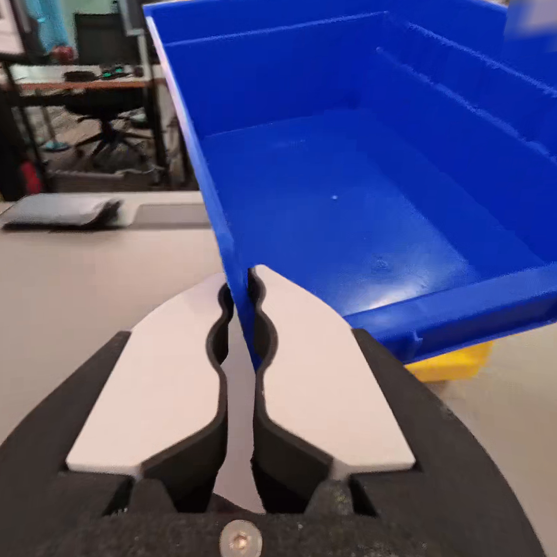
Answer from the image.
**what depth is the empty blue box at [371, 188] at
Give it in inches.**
11.6 in.

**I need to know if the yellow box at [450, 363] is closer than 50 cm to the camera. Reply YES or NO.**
YES.

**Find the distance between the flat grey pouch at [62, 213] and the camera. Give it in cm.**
63.9 cm.

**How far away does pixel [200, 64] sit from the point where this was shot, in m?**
0.301 m.

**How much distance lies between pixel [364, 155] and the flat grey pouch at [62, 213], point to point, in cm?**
58.0 cm.

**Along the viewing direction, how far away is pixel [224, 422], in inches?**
2.8 in.

